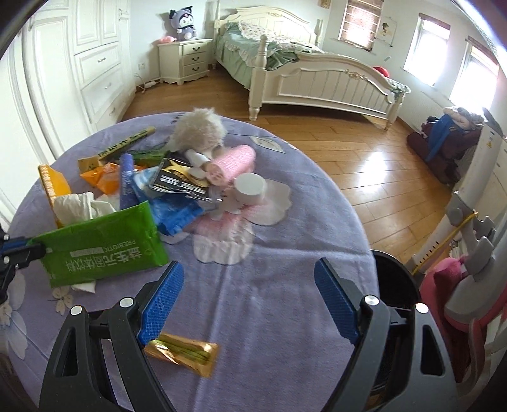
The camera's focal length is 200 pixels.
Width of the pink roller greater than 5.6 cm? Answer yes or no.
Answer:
No
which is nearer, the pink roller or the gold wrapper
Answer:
The gold wrapper
